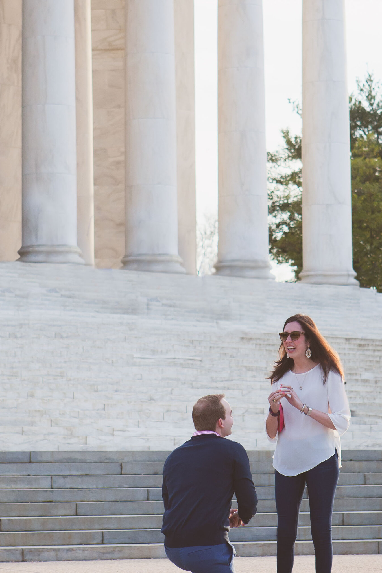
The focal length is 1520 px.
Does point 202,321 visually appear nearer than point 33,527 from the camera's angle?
No

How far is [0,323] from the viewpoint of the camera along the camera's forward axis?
4664cm

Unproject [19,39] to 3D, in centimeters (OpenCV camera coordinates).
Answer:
(-862, -1245, 7563)

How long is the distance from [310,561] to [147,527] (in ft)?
14.2

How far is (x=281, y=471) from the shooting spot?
1929 cm

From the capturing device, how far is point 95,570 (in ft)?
91.0

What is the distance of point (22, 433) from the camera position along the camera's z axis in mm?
38207

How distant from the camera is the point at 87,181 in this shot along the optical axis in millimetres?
72887

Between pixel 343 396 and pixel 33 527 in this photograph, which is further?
pixel 33 527

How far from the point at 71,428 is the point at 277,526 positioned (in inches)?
770

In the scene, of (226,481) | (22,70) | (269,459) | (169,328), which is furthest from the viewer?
(22,70)

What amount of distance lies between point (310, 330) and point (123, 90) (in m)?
61.0

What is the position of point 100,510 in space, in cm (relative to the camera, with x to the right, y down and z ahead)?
(-196, 485, 3328)

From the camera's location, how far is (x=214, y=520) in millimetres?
18431

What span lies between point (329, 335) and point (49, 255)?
1373 cm

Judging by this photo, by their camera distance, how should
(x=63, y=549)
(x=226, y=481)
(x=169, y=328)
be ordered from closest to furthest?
(x=226, y=481)
(x=63, y=549)
(x=169, y=328)

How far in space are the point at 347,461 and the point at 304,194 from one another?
36981 mm

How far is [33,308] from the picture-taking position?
5474cm

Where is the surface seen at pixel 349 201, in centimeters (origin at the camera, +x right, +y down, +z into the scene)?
(766, -412, 7363)

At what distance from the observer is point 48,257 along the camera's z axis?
6213 cm

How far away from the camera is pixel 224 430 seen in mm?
18605

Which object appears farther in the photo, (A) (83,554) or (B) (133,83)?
(B) (133,83)

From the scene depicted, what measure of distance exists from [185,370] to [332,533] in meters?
13.5
